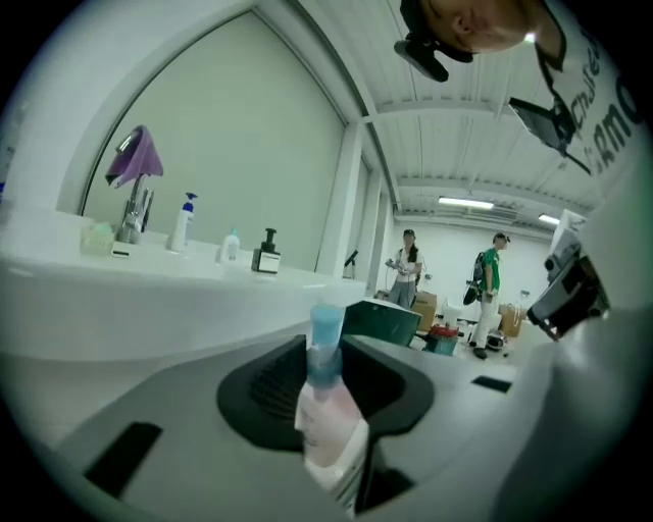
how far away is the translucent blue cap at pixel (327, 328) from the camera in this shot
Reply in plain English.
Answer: In camera coordinates, the translucent blue cap at pixel (327, 328) has a depth of 0.102 m.
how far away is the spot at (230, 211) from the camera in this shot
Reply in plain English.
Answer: In camera coordinates, the spot at (230, 211) has a depth of 0.689 m.
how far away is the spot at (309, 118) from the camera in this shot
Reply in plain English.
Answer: In camera coordinates, the spot at (309, 118) has a depth of 1.001 m.
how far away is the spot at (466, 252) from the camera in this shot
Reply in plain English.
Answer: In camera coordinates, the spot at (466, 252) has a depth of 3.178 m.
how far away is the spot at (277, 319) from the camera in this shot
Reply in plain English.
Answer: In camera coordinates, the spot at (277, 319) has a depth of 0.140 m.
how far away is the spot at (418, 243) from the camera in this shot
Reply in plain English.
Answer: In camera coordinates, the spot at (418, 243) has a depth of 3.753 m.
